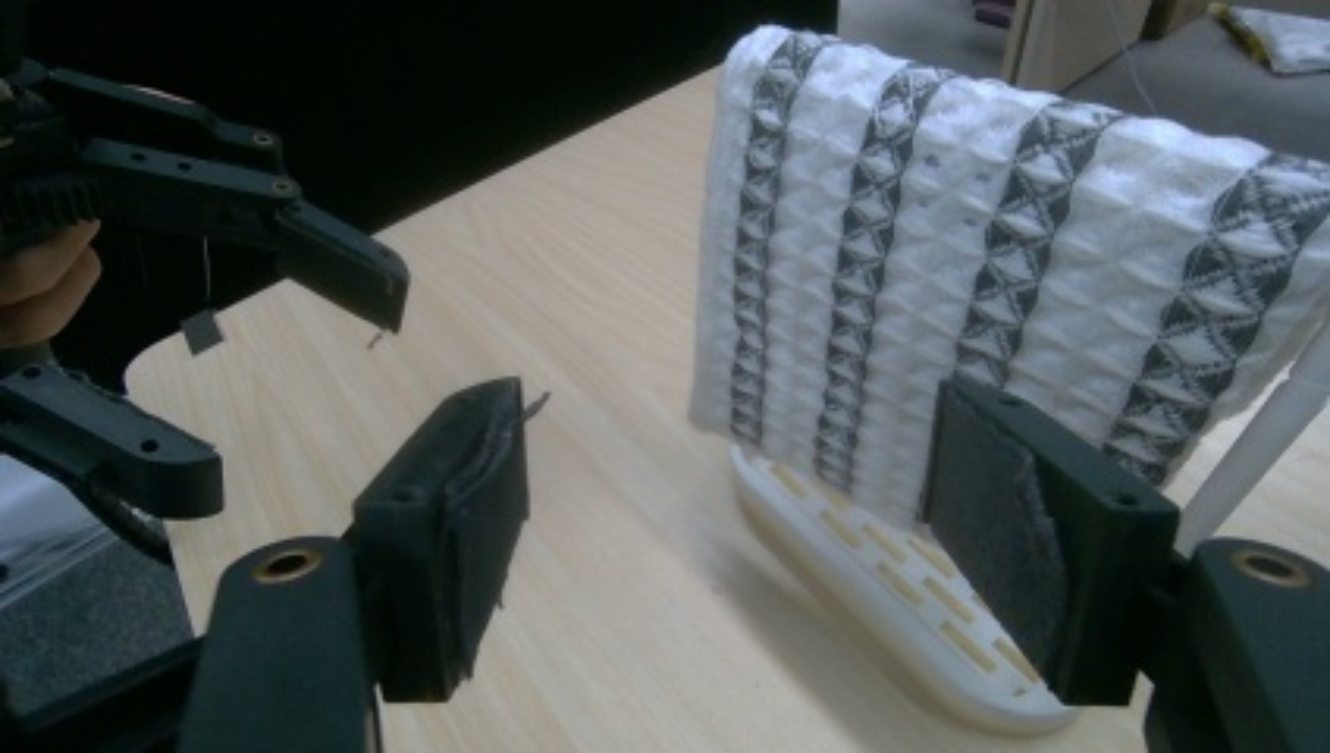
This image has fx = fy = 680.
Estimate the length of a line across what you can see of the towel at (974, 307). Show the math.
True size ≈ 13.8 cm
Edge pixels: (702, 240), (1268, 381)
Apparent size = √((1268 - 702)² + (381 - 240)²) = 583 px
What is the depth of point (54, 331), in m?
0.202
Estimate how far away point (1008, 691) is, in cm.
22.3
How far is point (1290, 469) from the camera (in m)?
0.283
